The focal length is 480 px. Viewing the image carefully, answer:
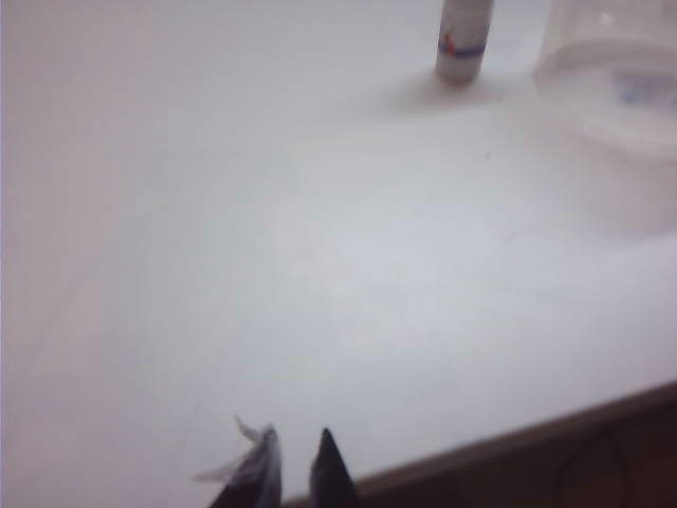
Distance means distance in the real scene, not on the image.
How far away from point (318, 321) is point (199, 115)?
18.3 centimetres

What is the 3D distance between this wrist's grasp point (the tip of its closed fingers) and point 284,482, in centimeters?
9.5

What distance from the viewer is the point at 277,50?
377 millimetres

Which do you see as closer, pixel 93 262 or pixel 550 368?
pixel 550 368

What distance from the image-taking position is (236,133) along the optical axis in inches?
12.22

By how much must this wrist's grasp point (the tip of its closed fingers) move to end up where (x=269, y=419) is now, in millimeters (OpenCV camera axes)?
(-22, 28, 97)

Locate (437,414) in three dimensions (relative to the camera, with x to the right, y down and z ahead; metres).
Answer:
(0.036, 0.064, 0.192)

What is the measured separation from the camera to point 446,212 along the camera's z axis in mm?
262

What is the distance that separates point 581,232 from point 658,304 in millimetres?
50

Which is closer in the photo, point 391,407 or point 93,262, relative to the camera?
point 391,407

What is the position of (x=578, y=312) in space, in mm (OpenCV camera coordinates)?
(105, 26, 221)

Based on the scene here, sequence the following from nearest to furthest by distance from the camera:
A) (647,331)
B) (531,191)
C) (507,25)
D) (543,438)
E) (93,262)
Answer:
(543,438)
(647,331)
(93,262)
(531,191)
(507,25)

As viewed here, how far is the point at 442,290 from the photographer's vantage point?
0.230 metres

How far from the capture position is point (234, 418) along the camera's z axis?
19.3 cm

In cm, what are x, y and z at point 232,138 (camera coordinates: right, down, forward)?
(-7.4, -7.5, 30.7)

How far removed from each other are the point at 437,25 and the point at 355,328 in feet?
0.962

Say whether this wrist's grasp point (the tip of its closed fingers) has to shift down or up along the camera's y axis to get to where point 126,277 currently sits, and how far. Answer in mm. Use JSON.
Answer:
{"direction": "up", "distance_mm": 27}

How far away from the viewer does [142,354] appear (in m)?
0.212

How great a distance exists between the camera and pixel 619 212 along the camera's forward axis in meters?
0.260

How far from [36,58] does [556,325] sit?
41.5 centimetres

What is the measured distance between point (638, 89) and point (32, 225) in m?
0.391

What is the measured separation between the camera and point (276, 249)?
0.248 metres

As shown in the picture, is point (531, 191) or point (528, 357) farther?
point (531, 191)

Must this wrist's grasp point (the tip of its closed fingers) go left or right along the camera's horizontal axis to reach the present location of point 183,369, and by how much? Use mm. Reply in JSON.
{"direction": "left", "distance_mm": 61}

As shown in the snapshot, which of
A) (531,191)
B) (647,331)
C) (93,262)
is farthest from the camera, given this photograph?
(531,191)

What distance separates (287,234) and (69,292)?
10.8 centimetres

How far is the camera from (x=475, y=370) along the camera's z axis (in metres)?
0.204
